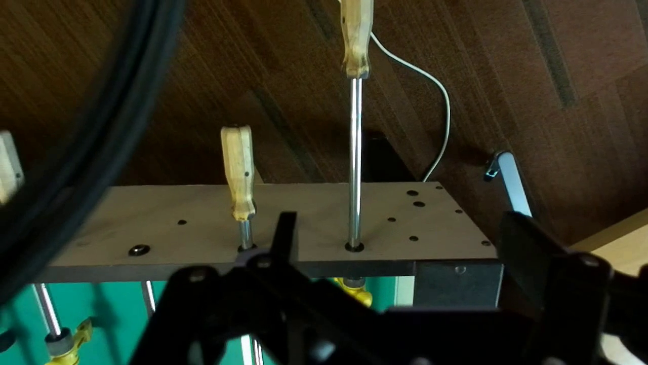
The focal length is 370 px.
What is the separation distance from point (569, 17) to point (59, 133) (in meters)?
1.775

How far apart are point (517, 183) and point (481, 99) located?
1.052 feet

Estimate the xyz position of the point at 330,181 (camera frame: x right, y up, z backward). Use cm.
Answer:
(1.4, 0.7, -140.7)

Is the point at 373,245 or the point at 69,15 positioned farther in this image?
the point at 69,15

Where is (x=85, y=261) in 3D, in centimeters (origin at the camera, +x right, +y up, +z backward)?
(-32.5, -10.6, -50.0)

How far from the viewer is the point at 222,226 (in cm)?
59.1

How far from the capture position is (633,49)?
1.275m

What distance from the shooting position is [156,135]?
4.307 feet

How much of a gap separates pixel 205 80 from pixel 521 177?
121.5cm

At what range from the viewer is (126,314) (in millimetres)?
656

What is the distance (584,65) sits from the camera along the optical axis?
128.8 centimetres

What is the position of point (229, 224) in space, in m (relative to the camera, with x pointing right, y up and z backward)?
(-0.157, -0.066, -0.598)

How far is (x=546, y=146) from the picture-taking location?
1.389 metres

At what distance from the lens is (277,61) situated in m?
1.247

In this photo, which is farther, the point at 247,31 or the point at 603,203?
the point at 603,203

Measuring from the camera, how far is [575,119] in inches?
53.38

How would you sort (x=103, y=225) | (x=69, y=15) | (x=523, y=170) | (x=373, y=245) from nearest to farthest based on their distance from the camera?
1. (x=373, y=245)
2. (x=103, y=225)
3. (x=69, y=15)
4. (x=523, y=170)

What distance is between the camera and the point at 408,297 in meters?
0.519

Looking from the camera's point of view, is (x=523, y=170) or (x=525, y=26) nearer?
(x=525, y=26)

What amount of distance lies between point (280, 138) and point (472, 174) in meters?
0.741

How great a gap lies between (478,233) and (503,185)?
3.245 feet

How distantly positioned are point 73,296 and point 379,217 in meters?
0.545

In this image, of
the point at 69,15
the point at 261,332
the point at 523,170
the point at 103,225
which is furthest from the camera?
the point at 523,170
